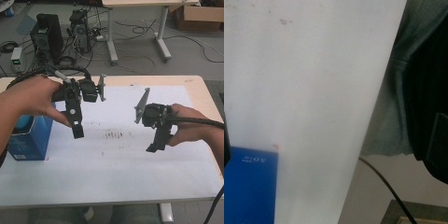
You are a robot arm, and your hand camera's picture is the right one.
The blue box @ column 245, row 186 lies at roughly 226 millimetres from the camera.
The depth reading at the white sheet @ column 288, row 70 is 280 millimetres.
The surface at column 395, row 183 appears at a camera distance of 1217 millimetres.
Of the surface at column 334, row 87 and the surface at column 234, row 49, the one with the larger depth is the surface at column 334, row 87.
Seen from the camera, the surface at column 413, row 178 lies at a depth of 1232 millimetres.
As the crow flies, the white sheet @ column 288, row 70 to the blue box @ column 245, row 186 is 161 millimetres.
